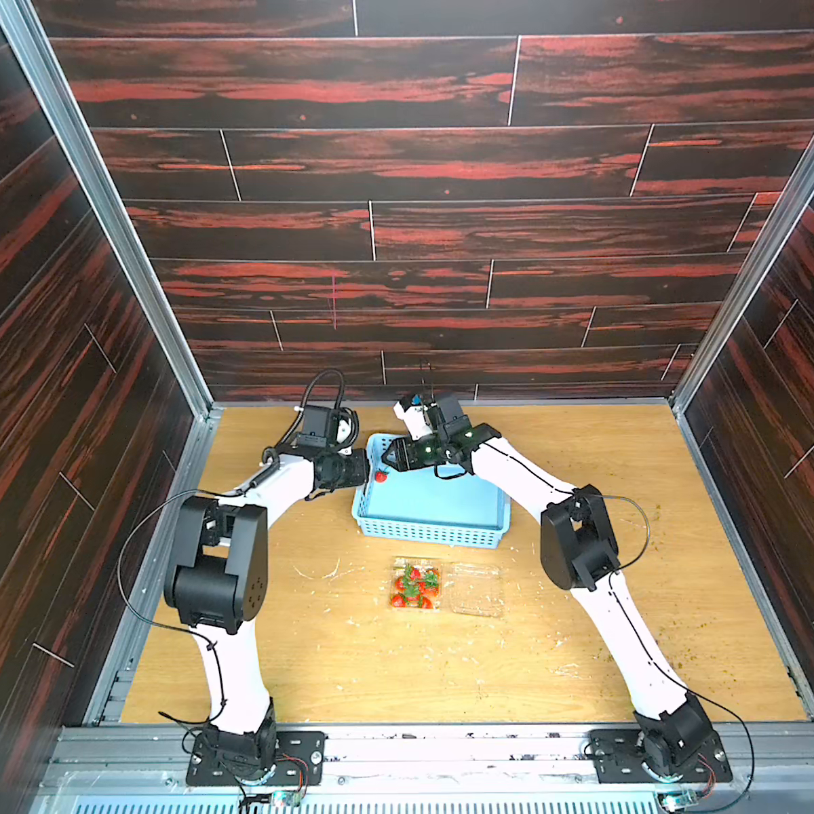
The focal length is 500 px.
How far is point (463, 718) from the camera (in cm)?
79.0
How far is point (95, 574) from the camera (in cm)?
86.1
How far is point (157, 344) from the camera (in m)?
1.081
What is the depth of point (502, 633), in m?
0.875
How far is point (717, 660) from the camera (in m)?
0.844
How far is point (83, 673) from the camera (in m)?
0.828
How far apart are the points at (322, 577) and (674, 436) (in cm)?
85.8
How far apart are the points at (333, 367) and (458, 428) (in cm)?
23.8
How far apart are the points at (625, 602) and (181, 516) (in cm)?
57.6
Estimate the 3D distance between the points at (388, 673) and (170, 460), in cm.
68.3
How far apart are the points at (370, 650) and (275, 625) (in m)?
0.179
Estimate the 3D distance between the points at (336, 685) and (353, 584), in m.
0.180
